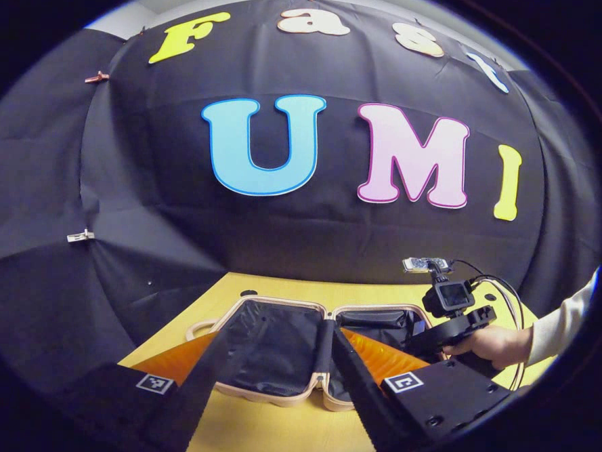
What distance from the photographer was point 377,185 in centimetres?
53.4

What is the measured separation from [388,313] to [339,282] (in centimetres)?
27.1

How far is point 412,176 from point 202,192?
1.952 feet

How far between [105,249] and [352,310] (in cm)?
78.7

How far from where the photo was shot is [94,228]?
469 millimetres

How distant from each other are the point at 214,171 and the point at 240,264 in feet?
1.256

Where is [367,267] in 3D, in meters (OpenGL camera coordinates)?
(0.217, -0.149, -0.669)

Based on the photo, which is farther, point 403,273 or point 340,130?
point 403,273

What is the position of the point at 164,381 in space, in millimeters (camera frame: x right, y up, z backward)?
(-59, -79, -58)

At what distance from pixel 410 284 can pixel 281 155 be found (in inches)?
25.81

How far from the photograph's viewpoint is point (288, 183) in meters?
0.542

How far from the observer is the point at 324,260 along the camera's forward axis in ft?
2.209

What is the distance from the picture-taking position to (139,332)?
1.750ft

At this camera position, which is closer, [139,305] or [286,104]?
[286,104]

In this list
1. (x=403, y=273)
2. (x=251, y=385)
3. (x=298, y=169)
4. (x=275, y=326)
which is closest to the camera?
(x=251, y=385)

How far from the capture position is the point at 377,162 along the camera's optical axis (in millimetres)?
511

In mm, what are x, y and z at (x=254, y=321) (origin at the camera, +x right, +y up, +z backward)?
(-102, -247, -441)

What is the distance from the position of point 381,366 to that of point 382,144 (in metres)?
0.551

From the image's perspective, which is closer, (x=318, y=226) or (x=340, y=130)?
(x=340, y=130)

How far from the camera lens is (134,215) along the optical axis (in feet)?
1.929

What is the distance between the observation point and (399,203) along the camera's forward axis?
55.4 cm

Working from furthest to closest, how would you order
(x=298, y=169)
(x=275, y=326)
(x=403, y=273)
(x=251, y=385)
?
(x=403, y=273), (x=298, y=169), (x=275, y=326), (x=251, y=385)

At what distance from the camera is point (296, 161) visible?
20.56 inches
